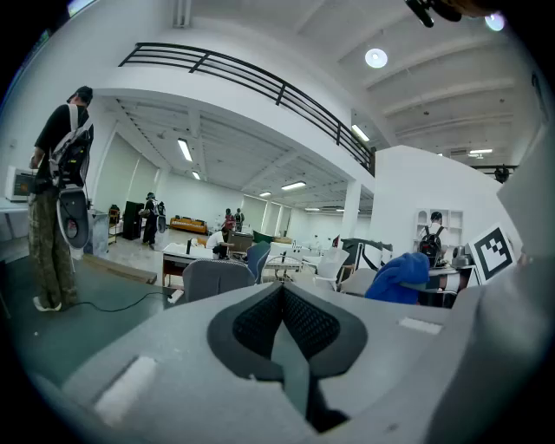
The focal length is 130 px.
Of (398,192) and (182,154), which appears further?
(182,154)

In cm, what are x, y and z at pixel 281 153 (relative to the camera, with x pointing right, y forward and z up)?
(4.4, 273.8, 142.4)

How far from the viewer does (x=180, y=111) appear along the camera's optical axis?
1.55 metres

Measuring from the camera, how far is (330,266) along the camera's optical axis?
4.965 ft

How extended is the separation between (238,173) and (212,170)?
1.05m

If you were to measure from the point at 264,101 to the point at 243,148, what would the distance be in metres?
1.39

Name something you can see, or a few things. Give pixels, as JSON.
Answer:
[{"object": "cloth", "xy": [400, 276]}, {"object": "person", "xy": [56, 187]}]

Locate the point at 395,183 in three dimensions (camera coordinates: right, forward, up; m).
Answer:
(2.867, 2.540, 0.850)

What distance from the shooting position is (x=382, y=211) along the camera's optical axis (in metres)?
2.76

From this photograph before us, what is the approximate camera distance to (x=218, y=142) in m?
2.59

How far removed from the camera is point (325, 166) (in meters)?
2.85

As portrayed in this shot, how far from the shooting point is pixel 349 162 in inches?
95.77

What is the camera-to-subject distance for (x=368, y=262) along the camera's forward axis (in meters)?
1.77

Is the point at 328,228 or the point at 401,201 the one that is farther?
the point at 328,228

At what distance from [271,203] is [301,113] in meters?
4.71

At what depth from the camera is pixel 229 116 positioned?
4.830 ft

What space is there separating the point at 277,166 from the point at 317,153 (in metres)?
1.26

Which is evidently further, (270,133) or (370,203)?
(370,203)
